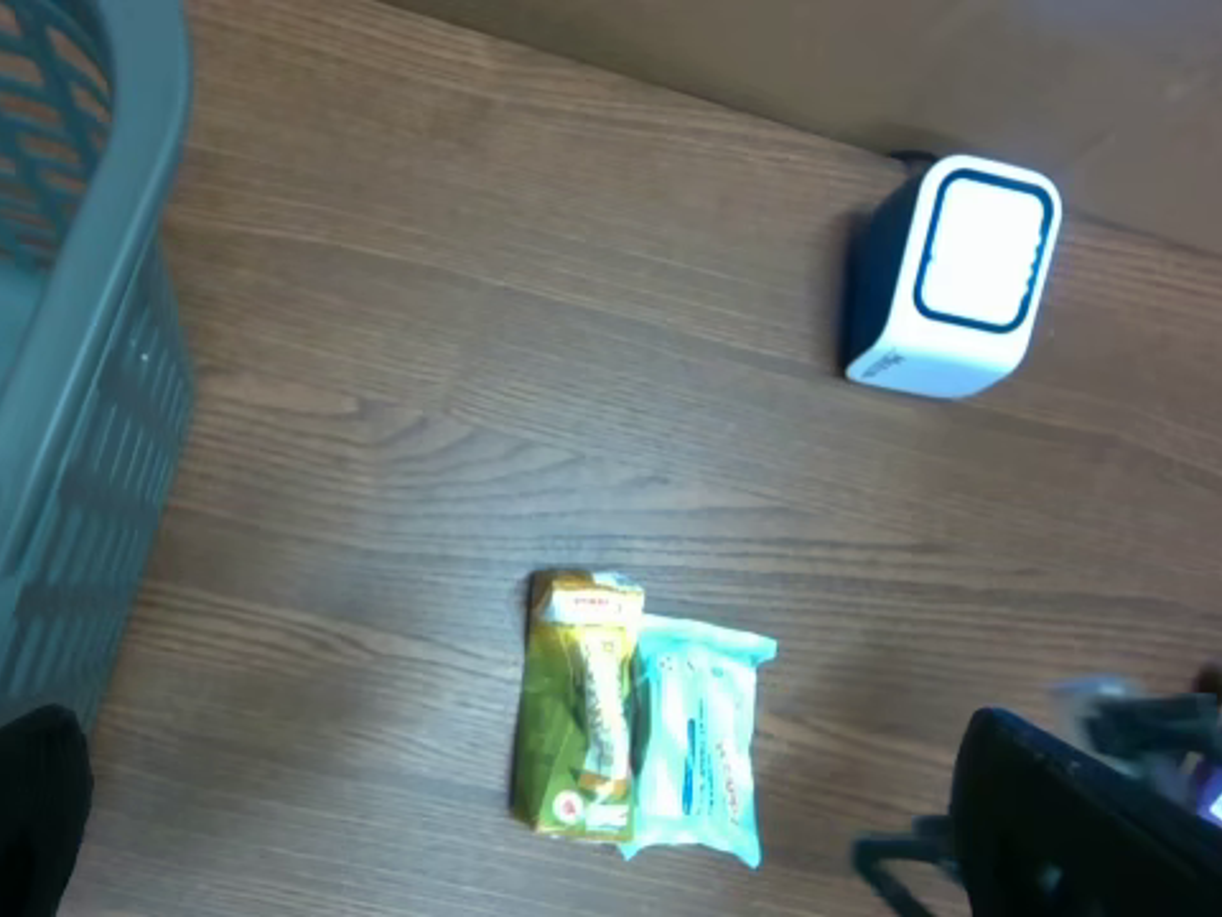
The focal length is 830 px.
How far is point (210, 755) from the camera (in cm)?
42.9
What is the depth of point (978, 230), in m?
0.465
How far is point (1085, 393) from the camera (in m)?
0.549
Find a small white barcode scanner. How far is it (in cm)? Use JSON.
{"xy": [953, 245], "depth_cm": 46.5}
